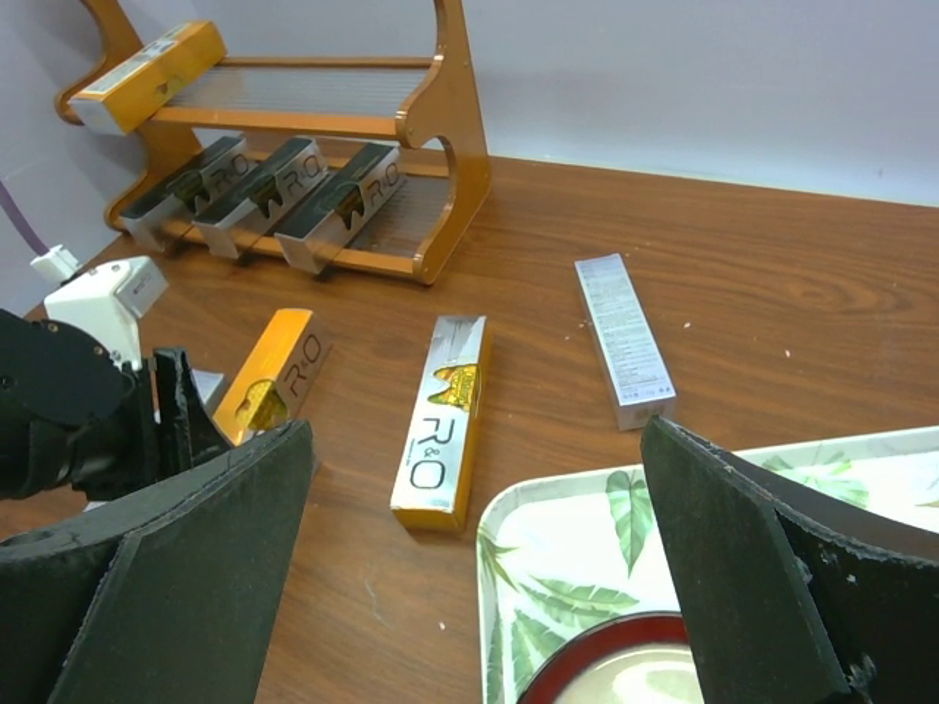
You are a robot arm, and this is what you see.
Relative to my fingers, the leaf-patterned tray near <574, 543> is on my right.
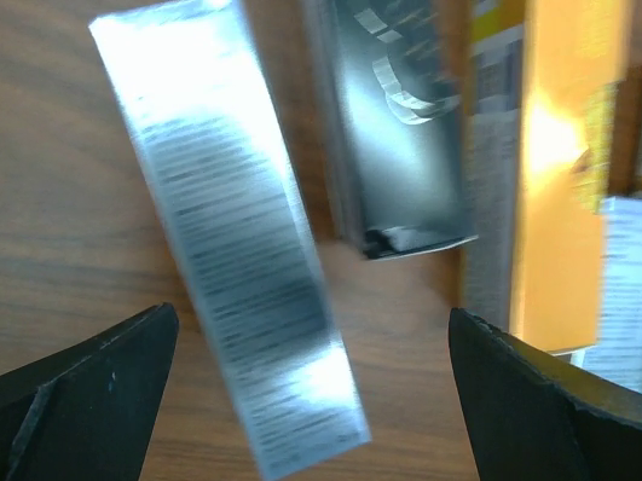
Relative to my fingers, the silver carton near <232, 214> is on my left.
